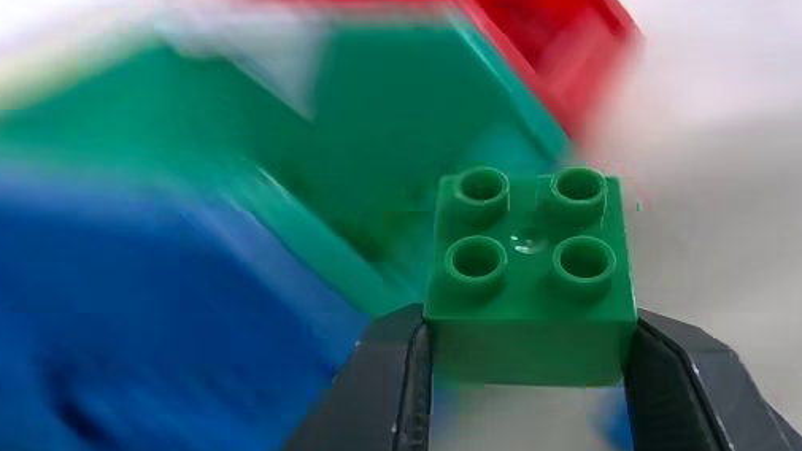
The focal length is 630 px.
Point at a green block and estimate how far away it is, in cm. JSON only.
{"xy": [534, 272], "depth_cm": 10.1}
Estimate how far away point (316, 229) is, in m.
0.157
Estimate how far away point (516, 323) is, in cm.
9.6
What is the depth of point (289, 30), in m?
0.262
